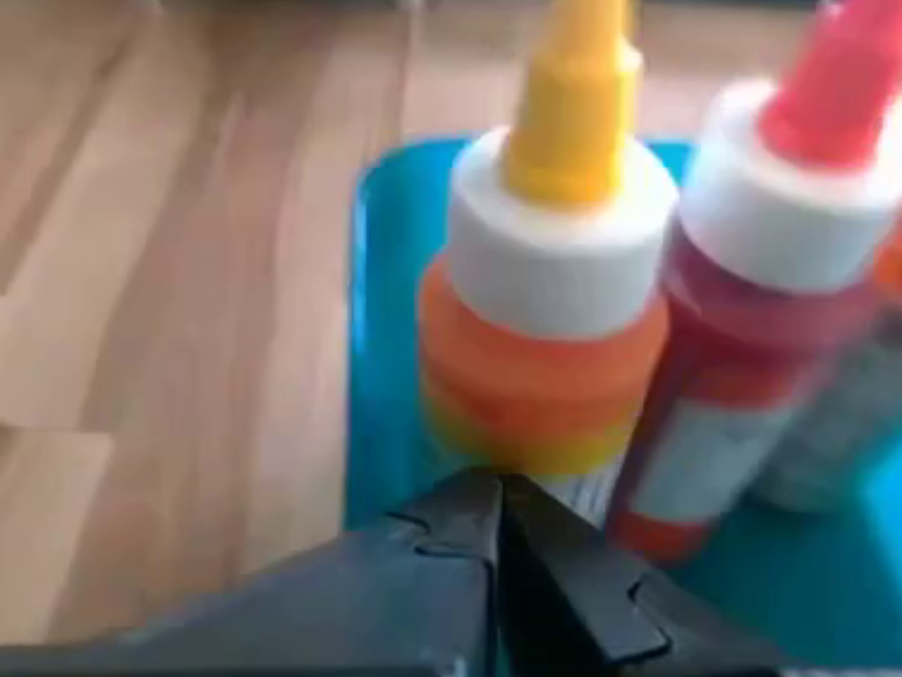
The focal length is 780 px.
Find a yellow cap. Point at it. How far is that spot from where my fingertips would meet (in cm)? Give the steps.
Where the fingertips would meet: pixel (503, 504), depth ~ 10.9 cm
Yellow cap: pixel (565, 144), depth ~ 8.4 cm
Forward = object depth - fingertip depth = 8.4 - 10.9 = -2.5 cm
Right of the fingertips ~ 0.4 cm
Down from the fingertips ~ -4.3 cm
Straight-line distance = sqrt(forward**2 + right**2 + down**2) = sqrt((-2.5)**2 + 0.4**2 + (-4.3)**2) = 5.0 cm
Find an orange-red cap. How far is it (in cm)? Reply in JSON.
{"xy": [848, 77], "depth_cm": 8.8}
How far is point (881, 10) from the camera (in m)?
0.08
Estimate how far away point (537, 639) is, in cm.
7.9
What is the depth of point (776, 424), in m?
0.12
